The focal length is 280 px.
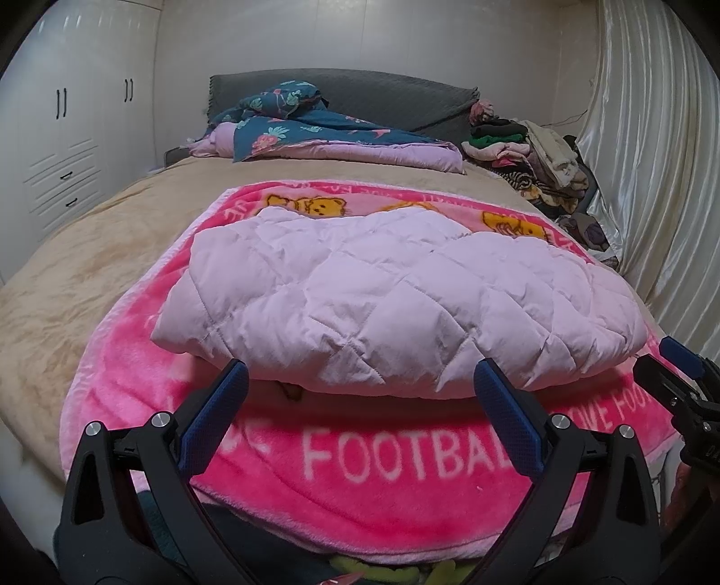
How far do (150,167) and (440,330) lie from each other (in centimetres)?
295.4

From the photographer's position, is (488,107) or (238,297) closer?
(238,297)

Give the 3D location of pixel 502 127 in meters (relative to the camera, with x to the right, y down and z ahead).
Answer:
(1.003, -1.111, 1.515)

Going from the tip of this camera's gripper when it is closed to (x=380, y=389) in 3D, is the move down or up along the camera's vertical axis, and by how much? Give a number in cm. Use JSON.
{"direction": "down", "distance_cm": 4.2}

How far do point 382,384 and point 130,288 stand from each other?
42.4cm

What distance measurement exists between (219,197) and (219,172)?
499 millimetres

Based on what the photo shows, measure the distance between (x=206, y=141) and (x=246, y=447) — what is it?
5.722 feet

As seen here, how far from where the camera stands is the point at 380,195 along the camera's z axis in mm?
731

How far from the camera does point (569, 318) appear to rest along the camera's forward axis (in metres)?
0.223

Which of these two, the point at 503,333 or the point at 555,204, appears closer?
the point at 503,333

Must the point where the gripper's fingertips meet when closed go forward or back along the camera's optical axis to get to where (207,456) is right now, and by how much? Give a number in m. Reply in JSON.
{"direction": "back", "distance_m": 0.064}

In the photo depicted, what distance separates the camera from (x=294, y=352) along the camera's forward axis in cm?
18.0

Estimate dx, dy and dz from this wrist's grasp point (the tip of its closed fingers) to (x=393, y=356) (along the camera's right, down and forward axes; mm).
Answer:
(24, 14, 57)

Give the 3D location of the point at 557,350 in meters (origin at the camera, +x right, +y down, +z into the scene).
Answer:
(0.185, 0.061, 0.204)

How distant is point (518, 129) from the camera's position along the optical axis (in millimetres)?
1481

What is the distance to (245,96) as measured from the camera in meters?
1.585

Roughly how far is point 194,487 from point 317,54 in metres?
2.485

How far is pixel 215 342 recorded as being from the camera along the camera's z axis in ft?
0.581

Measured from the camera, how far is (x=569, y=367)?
205 millimetres

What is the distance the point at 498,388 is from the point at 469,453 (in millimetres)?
170

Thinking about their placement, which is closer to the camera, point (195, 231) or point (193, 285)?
point (193, 285)

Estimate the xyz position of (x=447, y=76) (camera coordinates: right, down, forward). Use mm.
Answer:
(732, -1729, 1713)

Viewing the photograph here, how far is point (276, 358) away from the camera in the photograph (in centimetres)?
17.9

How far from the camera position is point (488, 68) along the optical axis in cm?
162.7

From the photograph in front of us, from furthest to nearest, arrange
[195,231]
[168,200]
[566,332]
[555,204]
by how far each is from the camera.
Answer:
[555,204]
[168,200]
[195,231]
[566,332]

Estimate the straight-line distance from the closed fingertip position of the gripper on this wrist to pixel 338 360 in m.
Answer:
0.059

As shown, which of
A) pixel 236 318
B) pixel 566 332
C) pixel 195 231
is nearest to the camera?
pixel 236 318
